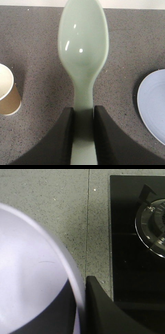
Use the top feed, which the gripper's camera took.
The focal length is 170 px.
Depth of the spoon @ x=83, y=41 from the viewer?
16 cm.
Quick one: depth of the surface at x=5, y=131?
42 cm.
I need to know: is the surface at x=53, y=51 over 82 cm from the camera? Write 1 for yes and 0 for no.
0
Let me know the depth of the surface at x=128, y=64.
53 cm.
What is the depth value of the surface at x=73, y=20?
15 cm.
Which one is less deep in the scene, the surface at x=88, y=55 or the surface at x=114, y=24?
The surface at x=88, y=55.
What's the camera depth reading for the surface at x=83, y=40?
16 cm.
